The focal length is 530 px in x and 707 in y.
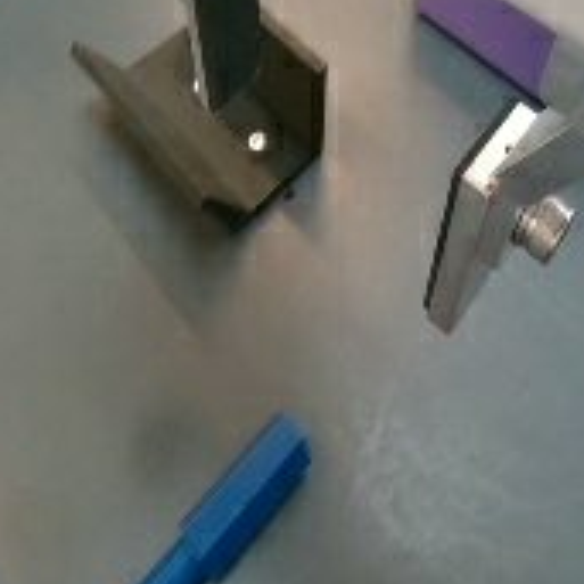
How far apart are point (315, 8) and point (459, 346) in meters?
0.213

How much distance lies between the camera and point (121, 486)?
9.29 inches

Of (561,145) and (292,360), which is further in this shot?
(292,360)

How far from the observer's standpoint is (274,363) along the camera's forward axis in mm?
260

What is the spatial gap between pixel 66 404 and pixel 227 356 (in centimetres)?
7.7

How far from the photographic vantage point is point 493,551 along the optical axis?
224mm

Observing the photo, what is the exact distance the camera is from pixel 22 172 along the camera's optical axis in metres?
0.311

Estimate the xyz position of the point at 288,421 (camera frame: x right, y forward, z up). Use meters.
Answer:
(-0.001, 0.226, -0.041)

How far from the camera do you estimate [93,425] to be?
248mm

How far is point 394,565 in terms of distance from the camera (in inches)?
8.74

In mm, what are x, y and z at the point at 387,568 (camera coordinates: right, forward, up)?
(40, 221, -87)

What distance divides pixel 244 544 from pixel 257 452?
0.103ft

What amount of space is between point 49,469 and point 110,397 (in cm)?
3.5

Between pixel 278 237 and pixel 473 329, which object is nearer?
pixel 473 329

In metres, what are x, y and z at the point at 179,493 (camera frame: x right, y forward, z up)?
(-0.049, 0.235, -0.066)

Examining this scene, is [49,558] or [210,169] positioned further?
[210,169]

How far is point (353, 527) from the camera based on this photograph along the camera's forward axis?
22.8 centimetres

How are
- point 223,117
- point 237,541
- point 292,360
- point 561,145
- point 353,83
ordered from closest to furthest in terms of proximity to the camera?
point 561,145 → point 237,541 → point 292,360 → point 223,117 → point 353,83

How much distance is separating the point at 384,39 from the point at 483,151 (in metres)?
0.274

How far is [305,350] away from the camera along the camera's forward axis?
0.864ft

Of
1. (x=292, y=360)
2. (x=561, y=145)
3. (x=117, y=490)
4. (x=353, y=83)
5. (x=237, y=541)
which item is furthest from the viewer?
(x=353, y=83)

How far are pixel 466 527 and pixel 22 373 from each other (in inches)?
8.37

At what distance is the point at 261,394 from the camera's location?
9.99 inches
